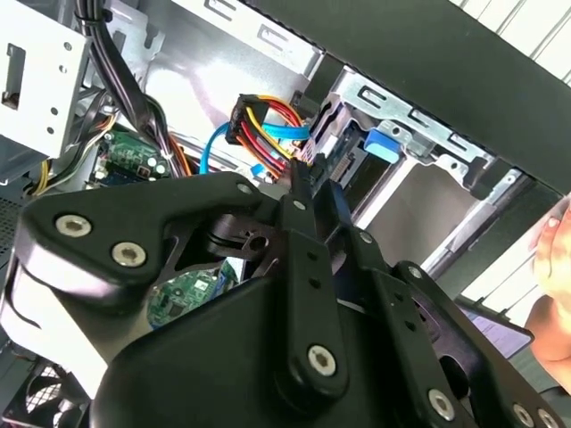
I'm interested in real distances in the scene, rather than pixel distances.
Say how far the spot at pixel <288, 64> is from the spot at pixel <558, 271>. 37.6 centimetres
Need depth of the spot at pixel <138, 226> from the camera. 7.6 centimetres
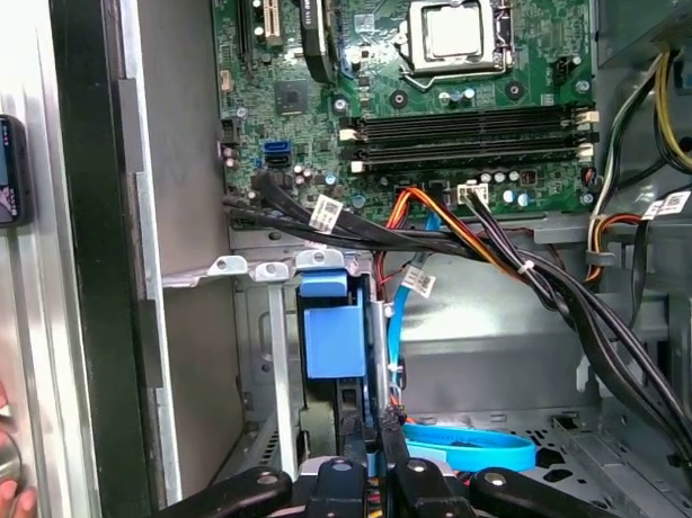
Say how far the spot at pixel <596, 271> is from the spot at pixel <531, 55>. 14.4 centimetres
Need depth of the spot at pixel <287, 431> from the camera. 16.9 centimetres
